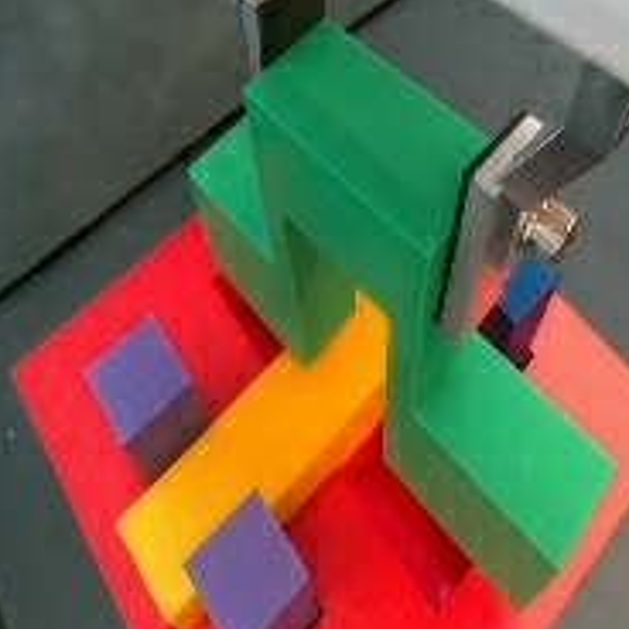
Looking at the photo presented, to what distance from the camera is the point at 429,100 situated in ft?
0.455

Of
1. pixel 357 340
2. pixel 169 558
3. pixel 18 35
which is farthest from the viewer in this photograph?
pixel 18 35

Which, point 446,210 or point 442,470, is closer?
point 446,210

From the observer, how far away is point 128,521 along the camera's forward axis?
20.6 centimetres

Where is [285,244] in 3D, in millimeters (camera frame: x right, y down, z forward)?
(-9, -17, 175)

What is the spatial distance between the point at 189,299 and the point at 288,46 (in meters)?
0.149

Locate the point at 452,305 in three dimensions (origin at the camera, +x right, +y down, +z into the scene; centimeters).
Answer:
(3.4, -0.2, 12.9)

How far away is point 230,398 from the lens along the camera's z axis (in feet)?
0.841

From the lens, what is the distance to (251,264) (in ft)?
0.697

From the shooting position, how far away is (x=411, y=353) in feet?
0.471

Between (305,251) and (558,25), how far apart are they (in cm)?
12.4

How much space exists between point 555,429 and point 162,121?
31.2cm

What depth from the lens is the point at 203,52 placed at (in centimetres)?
38.6

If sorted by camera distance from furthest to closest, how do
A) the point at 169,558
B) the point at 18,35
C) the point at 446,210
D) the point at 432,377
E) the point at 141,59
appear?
the point at 141,59 > the point at 18,35 > the point at 169,558 > the point at 432,377 > the point at 446,210

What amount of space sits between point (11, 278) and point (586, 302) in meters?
0.366

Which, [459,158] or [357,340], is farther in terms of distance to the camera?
[357,340]

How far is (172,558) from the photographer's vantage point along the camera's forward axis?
199mm

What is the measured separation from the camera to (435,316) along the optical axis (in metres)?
0.138

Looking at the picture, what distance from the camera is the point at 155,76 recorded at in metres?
0.374

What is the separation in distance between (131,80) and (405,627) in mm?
309

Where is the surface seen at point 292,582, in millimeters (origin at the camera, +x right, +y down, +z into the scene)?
(-7, 63, 166)

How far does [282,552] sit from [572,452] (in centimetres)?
9.2

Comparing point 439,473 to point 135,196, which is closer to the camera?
point 439,473
